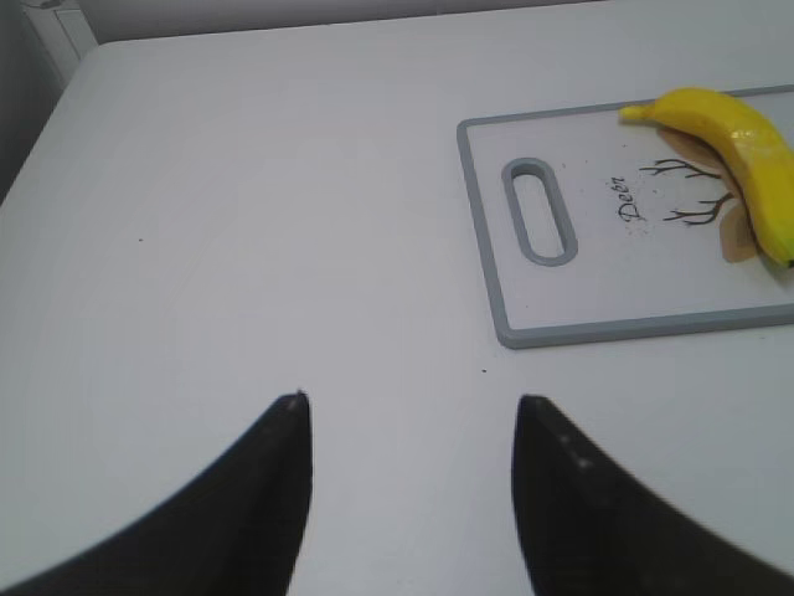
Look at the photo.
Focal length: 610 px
TCP to the banana at [743, 148] along tool axis (centimeters): 34
pre-approach end effector alignment for the banana at [743, 148] (centimeters): 24 right / 1 up
